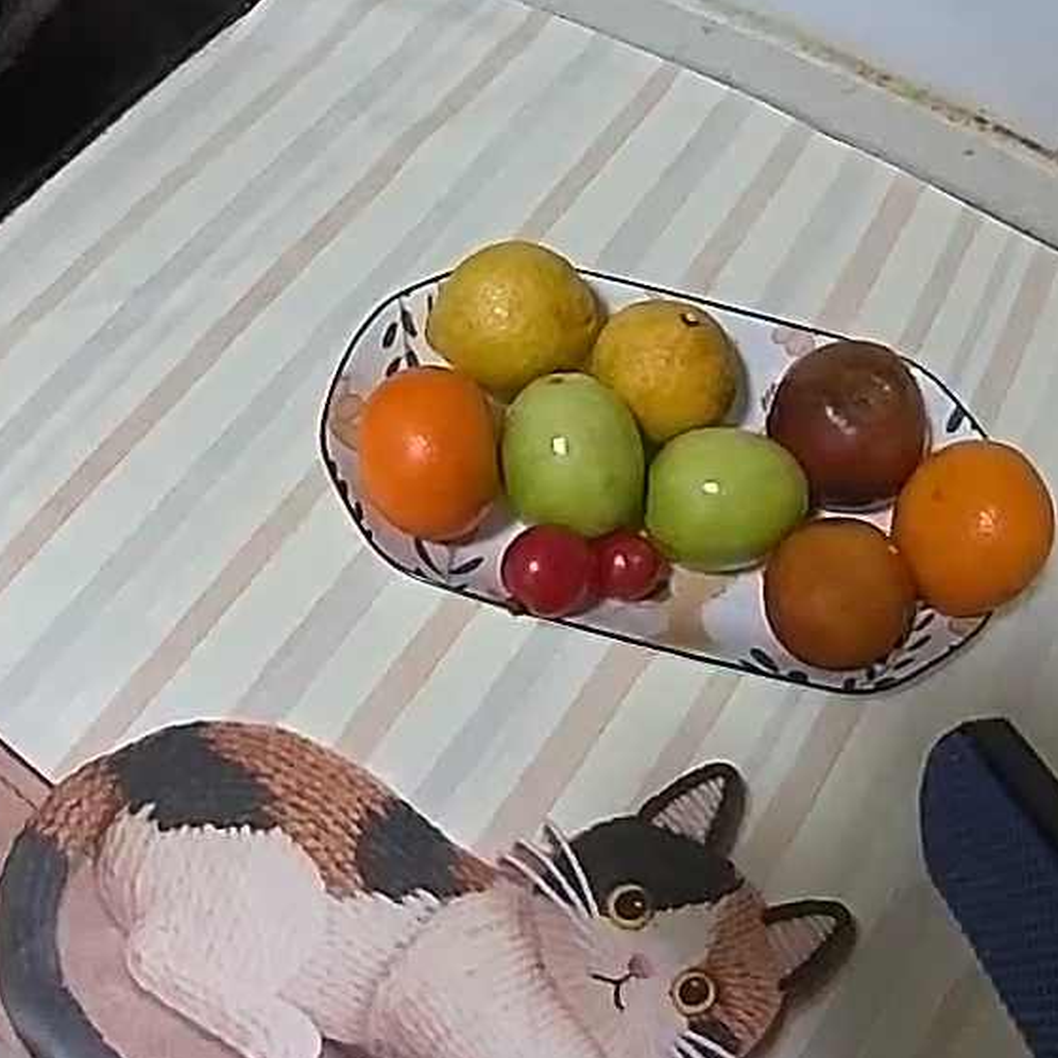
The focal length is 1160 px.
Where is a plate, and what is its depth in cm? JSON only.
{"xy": [711, 618], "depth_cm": 42.4}
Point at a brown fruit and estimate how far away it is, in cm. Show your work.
Position in the image: (847, 412)
Edge pixels: (805, 355), (901, 484)
Apparent size = √((901 - 805)² + (484 - 355)²) = 161 px
Real size ≈ 6.2 cm
Depth = focal length · real size / apparent size = 1160 · 6.2 / 161 = 44.7 cm
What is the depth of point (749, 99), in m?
0.598
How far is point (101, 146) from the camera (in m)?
0.588
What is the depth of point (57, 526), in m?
0.464
